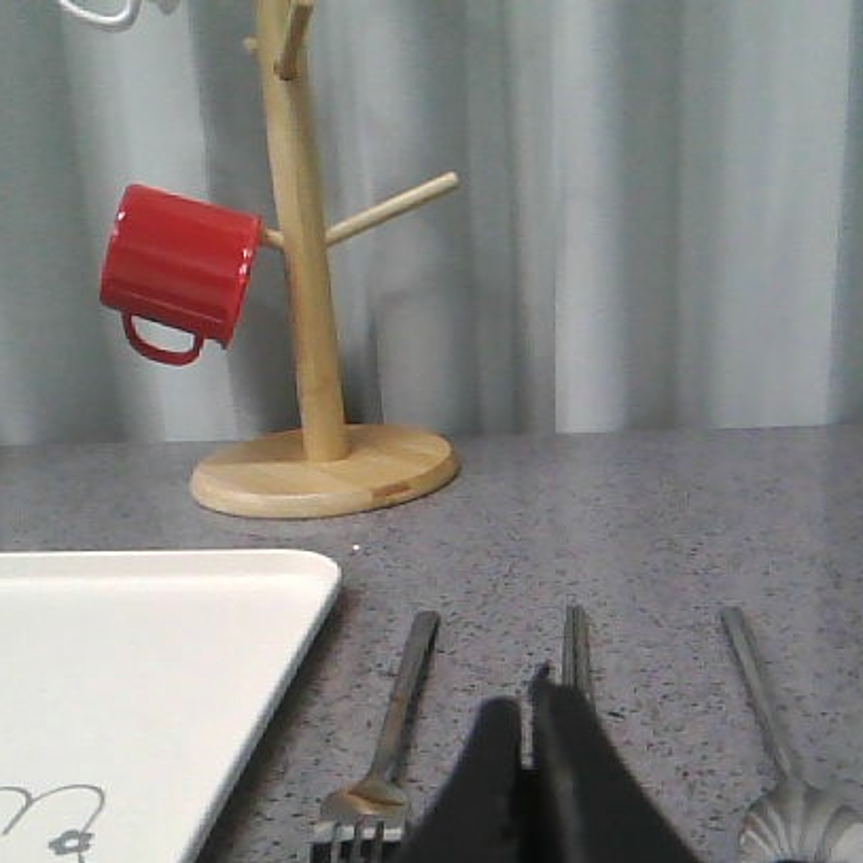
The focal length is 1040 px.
L/R of the fork near x=363, y=817 w.r.t. gripper: left
depth reading for the white plate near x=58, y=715 (centimeters): 35.5
the thin shiny metal handle near x=391, y=743 forward distance from tips along the gripper's pointing direction (centimeters): 18.0
the fork near x=363, y=817 distance along gripper axis (centimeters): 12.1
the white plate sideways correction (centimeters): 15.9 to the left
the thin shiny metal handle near x=391, y=743 lateral offset from jaws (centimeters): 4.3 to the left
